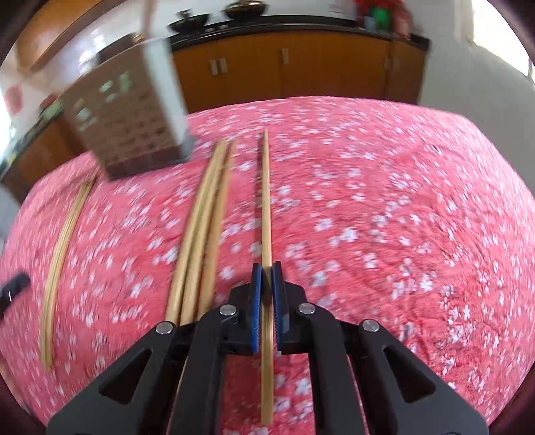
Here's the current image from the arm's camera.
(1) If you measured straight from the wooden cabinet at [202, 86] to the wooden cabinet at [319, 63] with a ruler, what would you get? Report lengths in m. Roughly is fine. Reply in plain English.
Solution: Approximately 0.76 metres.
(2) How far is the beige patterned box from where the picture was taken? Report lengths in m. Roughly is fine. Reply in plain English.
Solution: Depth: 0.15 metres.
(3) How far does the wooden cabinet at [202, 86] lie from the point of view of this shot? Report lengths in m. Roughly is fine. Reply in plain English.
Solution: Estimated at 1.08 metres.
